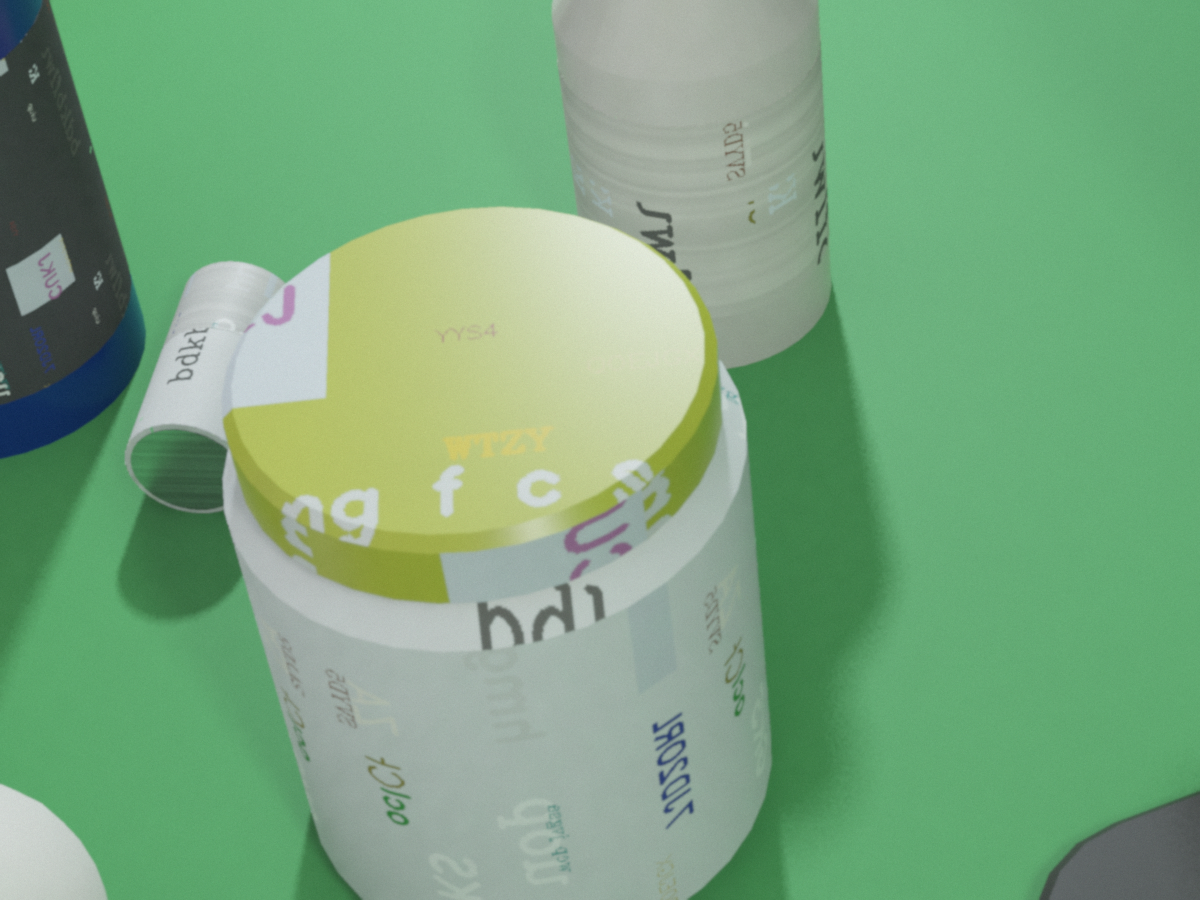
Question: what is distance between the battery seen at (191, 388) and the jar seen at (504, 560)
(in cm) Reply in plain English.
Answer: The actual distance between the battery seen at (191, 388) and the jar seen at (504, 560) is close to 16.3 centimeters.

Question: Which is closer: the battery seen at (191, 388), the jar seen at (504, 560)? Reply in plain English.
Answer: Of the battery seen at (191, 388) and the jar seen at (504, 560), the camera is closer to the jar.

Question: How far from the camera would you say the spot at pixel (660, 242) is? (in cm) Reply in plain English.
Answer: From where the picture was taken, the spot at pixel (660, 242) is about 52.5 centimeters away.

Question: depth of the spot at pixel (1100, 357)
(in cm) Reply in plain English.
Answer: Seen from the camera, the spot at pixel (1100, 357) lies at a depth of 54.0 centimeters.

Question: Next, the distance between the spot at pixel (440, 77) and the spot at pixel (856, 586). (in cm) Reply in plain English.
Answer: The vector from the spot at pixel (440, 77) to the spot at pixel (856, 586) has a length of 19.7 centimeters.

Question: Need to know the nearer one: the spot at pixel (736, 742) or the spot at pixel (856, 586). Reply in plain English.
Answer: Between the spot at pixel (736, 742) and the spot at pixel (856, 586), the one that comes first in depth is the spot at pixel (736, 742).

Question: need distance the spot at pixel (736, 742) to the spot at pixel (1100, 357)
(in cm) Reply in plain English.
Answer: The direct distance between the spot at pixel (736, 742) and the spot at pixel (1100, 357) works out to 15.0 centimeters.

